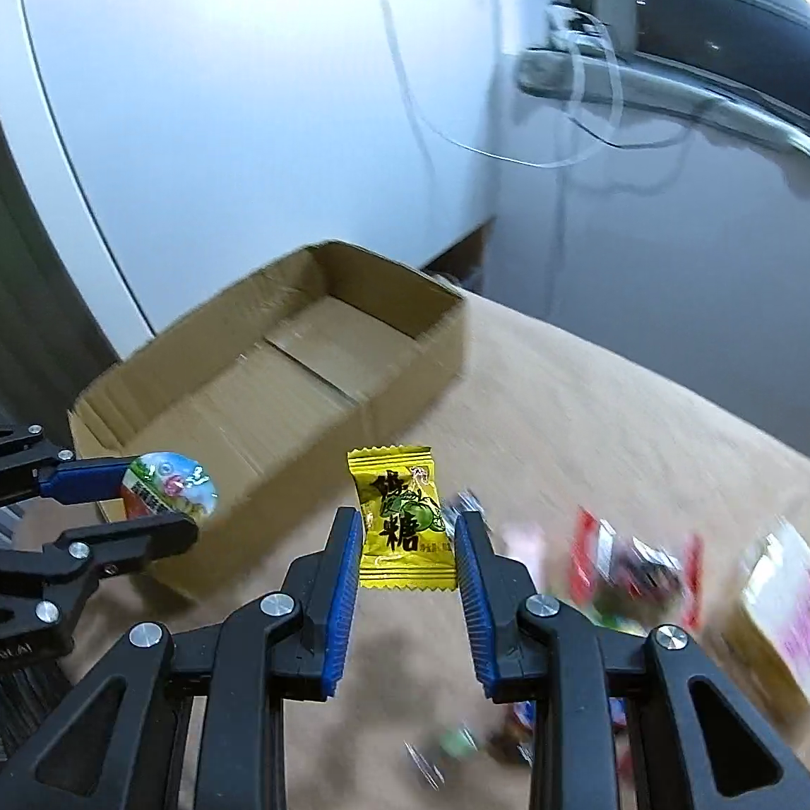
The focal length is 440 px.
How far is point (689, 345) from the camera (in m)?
0.631
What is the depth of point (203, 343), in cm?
32.2
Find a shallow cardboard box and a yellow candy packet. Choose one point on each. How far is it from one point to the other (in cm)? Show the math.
Shallow cardboard box: at (323, 353), depth ≈ 34.4 cm
Yellow candy packet: at (406, 554), depth ≈ 12.2 cm
Offset in the image plane ≈ 10.9 cm
Depth offset = 34.4 - 12.2 = 22.2 cm
Straight-line distance = sqrt(offset in the image plane^2 + depth offset^2) = sqrt(10.9^2 + 22.2^2) = 24.7 cm
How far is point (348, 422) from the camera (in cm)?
23.3
